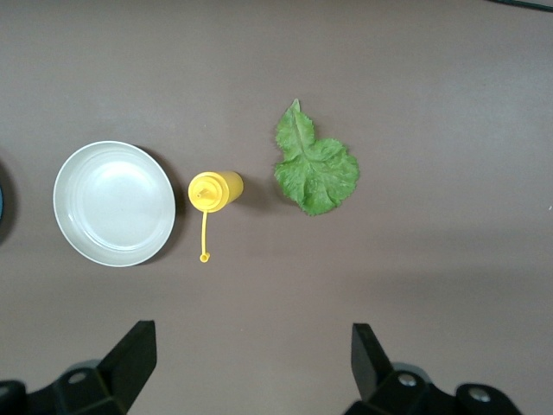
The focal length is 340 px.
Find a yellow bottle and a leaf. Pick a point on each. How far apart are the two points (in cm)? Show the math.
Yellow bottle: pixel (212, 189), depth ≈ 37.6 cm
Leaf: pixel (317, 173), depth ≈ 50.3 cm
Difference across the image ≈ 13.7 cm
Depth difference = 50.3 - 37.6 = 12.7 cm
Distance = √(difference across the image² + depth difference²) = √(13.7² + 12.7²) = 18.7 cm
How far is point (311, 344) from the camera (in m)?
0.554
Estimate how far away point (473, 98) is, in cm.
48.1
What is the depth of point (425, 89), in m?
0.485
